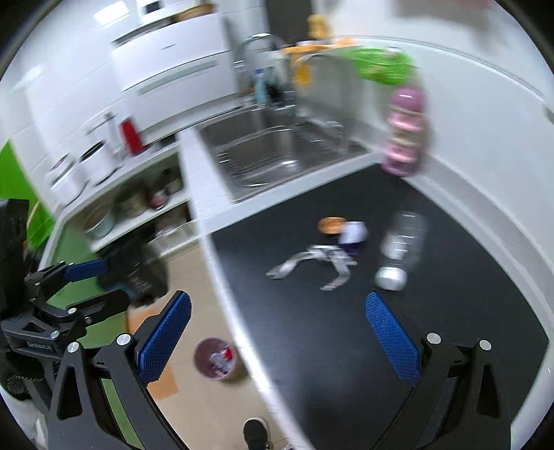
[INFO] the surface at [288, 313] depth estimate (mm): 276
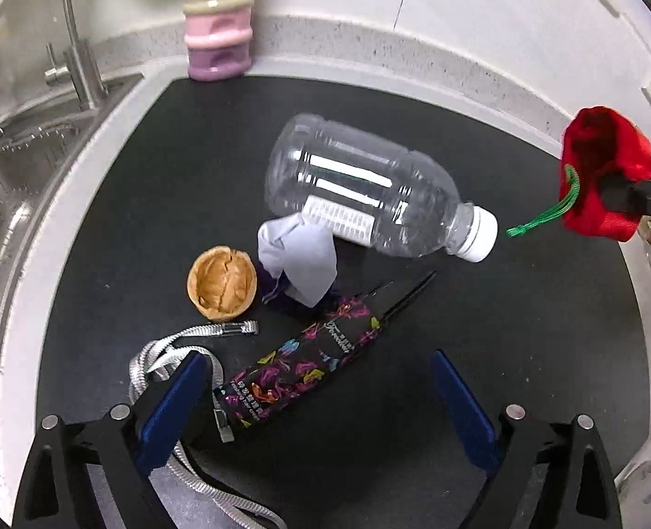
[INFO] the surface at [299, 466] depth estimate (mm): 107
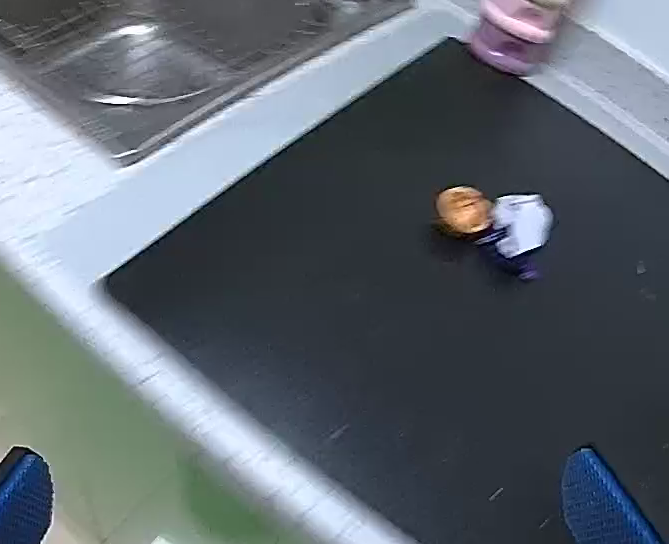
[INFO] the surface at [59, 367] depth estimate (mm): 361
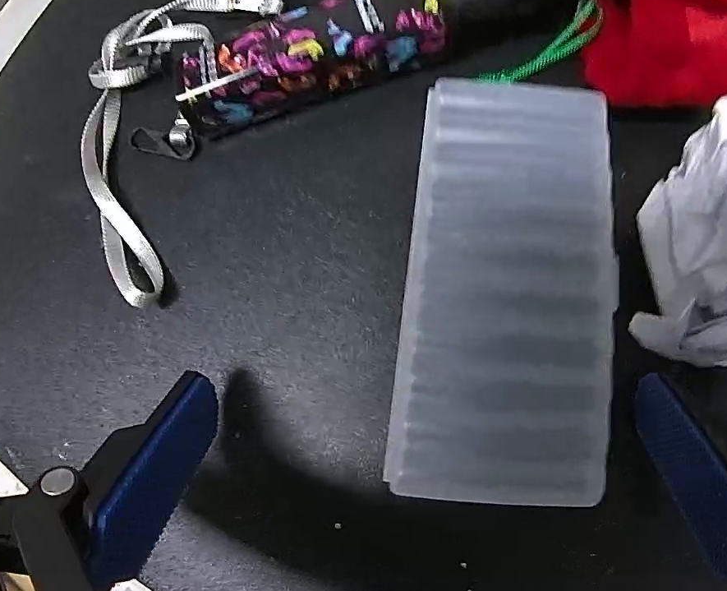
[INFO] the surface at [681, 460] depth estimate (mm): 83
